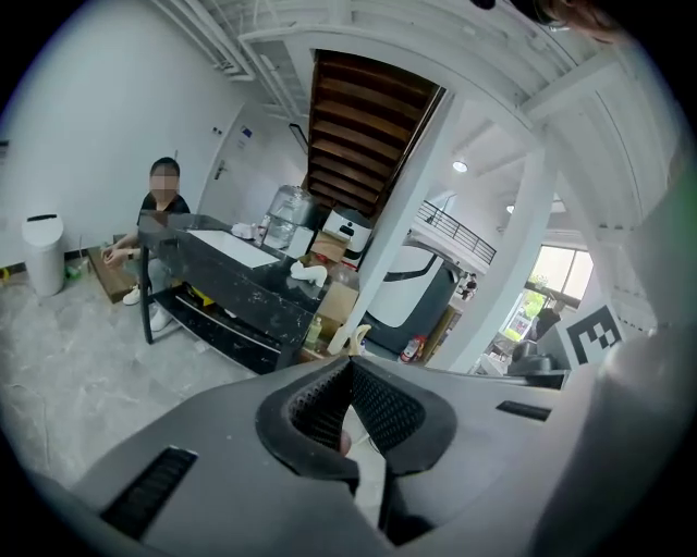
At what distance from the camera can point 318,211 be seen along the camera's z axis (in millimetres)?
2170

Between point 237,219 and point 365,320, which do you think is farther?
point 237,219

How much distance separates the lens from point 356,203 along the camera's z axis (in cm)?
279.1

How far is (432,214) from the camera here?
5210mm

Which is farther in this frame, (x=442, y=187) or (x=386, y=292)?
(x=442, y=187)

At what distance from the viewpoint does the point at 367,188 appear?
2.481 metres

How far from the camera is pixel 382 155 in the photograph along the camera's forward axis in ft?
5.920

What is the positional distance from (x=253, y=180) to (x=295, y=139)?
59.52 inches

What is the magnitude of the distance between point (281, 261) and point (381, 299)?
3.302 ft

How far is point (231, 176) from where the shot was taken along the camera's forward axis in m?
2.257

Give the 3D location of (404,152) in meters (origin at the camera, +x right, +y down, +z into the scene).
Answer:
(0.690, -1.530, 1.702)

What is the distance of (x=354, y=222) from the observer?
1766mm

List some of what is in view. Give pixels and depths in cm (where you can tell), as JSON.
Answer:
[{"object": "seated person", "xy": [166, 200]}, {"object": "black table", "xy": [234, 288], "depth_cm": 48.6}, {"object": "white bin", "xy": [45, 252]}]

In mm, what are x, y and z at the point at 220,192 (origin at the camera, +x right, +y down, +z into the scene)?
(-2178, -1441, 2212)

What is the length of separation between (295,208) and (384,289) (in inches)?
55.16

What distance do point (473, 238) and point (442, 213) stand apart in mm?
2205

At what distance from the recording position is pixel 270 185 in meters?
3.363

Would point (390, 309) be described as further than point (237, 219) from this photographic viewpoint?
No
